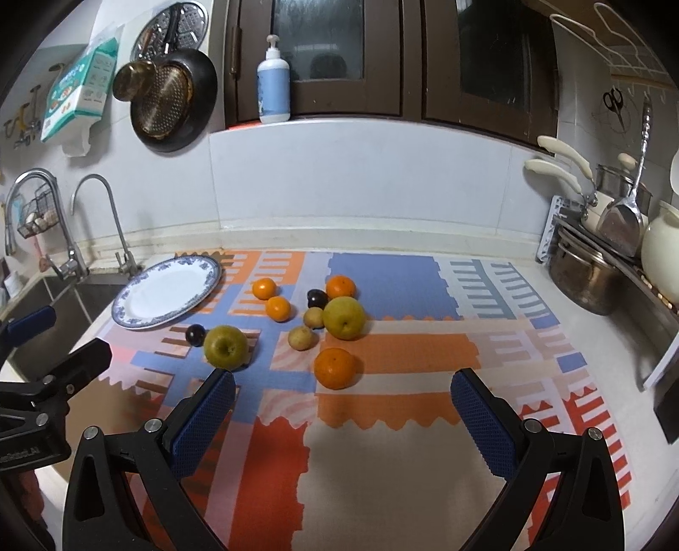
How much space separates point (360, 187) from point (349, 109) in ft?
0.554

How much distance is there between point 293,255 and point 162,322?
0.846 feet

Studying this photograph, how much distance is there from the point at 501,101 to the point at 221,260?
67.8 centimetres

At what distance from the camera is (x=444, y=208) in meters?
0.464

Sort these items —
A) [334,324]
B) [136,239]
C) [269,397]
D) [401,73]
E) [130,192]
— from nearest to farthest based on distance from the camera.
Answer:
[269,397], [334,324], [401,73], [130,192], [136,239]

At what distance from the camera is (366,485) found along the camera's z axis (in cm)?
16.3

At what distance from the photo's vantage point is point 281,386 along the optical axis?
24.4 centimetres

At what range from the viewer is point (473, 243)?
0.484 meters

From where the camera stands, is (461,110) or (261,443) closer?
(261,443)

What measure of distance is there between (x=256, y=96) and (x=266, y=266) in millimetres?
357

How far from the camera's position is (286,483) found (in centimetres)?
16.2

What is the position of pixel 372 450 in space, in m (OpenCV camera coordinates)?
(0.024, 0.134, 0.189)

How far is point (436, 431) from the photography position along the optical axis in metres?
0.201

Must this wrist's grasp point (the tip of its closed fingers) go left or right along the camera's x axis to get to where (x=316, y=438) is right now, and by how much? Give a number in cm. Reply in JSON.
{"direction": "left", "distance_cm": 2.4}

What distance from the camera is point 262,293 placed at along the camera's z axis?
35.5 centimetres

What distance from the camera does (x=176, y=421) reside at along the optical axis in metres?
0.064

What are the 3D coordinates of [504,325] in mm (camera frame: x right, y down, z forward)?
(227, 48, 317)

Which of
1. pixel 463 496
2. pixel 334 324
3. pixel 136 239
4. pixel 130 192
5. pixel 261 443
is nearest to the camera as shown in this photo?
pixel 463 496

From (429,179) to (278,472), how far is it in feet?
1.603

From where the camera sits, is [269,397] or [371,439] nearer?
[371,439]

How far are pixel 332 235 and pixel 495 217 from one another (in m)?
0.342

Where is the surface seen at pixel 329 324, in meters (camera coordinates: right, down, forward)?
(-0.015, 0.036, 0.286)

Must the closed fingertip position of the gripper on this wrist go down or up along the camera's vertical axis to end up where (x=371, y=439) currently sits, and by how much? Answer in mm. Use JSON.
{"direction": "down", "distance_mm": 91}

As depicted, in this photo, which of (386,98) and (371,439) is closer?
(371,439)

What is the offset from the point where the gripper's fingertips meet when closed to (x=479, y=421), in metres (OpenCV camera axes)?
(0.048, 0.011, -0.052)

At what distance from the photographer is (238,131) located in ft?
1.264

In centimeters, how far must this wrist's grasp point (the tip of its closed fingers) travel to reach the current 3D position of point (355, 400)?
12.4
